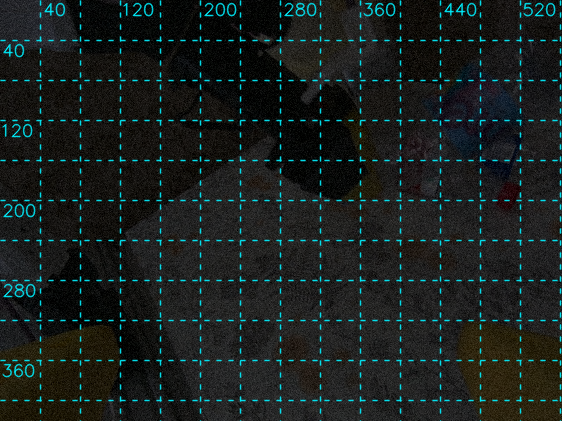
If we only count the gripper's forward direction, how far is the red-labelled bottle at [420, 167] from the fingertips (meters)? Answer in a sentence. Moving straight along its axis, the tool tip reaches the level of the red-labelled bottle at [420, 167] after 0.373 meters.
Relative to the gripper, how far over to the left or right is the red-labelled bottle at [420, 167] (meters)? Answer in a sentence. Taken left-right from the claw, the red-labelled bottle at [420, 167] is located 0.186 meters right.
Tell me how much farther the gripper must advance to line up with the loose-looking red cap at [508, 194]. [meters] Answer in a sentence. The forward offset of the loose-looking red cap at [508, 194] from the gripper's fingertips along the approach axis is 0.300 meters.
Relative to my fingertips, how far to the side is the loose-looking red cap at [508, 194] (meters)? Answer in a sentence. The left/right gap between the gripper fingers and the loose-looking red cap at [508, 194] measures 0.267 meters right.
